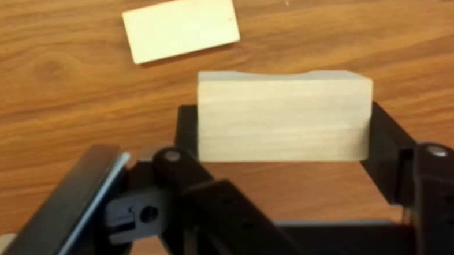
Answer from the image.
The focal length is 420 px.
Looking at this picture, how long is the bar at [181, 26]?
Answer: 60 millimeters
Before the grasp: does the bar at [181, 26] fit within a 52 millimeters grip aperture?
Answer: yes
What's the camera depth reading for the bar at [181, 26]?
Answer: 232 millimeters
